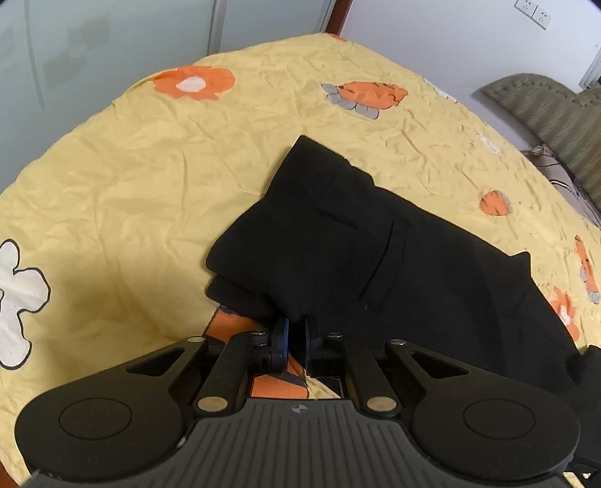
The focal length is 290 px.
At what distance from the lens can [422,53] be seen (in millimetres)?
1016

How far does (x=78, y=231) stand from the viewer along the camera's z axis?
0.550ft

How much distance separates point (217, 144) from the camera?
9.98 inches

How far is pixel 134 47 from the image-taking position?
16.09 inches

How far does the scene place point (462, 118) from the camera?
52.5 centimetres

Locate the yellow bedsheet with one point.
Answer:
(128, 180)

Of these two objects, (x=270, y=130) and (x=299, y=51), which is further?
(x=299, y=51)

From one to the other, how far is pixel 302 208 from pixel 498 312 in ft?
0.684

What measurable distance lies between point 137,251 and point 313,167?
0.499 feet

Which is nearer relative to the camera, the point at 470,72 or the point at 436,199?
the point at 436,199

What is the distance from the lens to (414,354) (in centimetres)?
8.7

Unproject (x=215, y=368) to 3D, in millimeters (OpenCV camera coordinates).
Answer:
(-24, 35, 75)

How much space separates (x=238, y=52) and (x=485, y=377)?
0.493m

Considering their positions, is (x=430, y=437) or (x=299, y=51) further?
(x=299, y=51)

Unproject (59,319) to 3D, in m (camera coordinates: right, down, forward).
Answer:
(-0.155, 0.047, 0.132)

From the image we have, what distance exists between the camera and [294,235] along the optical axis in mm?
199

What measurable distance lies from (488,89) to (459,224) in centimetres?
115.5

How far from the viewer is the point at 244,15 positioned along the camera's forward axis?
596mm
